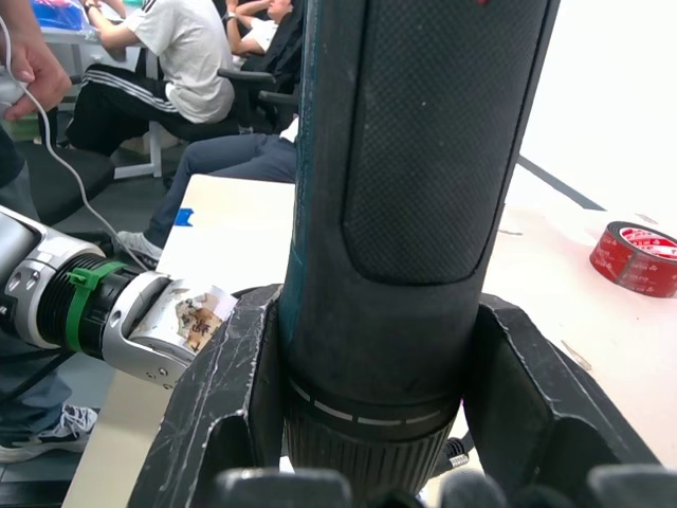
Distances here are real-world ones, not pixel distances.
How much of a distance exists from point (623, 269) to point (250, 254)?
47.0 cm

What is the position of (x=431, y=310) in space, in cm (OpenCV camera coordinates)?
(1.4, 0.9, 6.5)

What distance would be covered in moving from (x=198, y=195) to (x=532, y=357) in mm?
546

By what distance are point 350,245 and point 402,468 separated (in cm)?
4.8

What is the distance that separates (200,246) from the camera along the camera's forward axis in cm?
45.1

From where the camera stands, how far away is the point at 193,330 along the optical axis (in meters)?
0.22

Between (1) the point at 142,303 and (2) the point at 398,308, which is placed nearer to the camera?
(2) the point at 398,308

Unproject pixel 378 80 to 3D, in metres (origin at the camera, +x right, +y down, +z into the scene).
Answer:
(0.005, -0.022, 0.053)

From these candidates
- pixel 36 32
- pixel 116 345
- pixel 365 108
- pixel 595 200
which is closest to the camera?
pixel 365 108

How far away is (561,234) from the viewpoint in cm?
65.8

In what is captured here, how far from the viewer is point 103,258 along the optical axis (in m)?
0.25

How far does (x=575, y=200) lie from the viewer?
0.94m

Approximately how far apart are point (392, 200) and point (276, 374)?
38mm

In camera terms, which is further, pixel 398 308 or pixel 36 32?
pixel 36 32

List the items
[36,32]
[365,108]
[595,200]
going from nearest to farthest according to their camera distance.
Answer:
1. [365,108]
2. [36,32]
3. [595,200]

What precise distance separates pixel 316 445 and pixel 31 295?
0.22m

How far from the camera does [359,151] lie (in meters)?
0.06

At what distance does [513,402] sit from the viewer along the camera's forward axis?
64 millimetres

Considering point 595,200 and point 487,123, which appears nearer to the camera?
point 487,123

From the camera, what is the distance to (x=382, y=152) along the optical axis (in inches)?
2.19

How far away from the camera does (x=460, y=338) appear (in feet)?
0.23

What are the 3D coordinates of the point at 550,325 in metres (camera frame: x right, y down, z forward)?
(0.223, 0.076, 0.433)
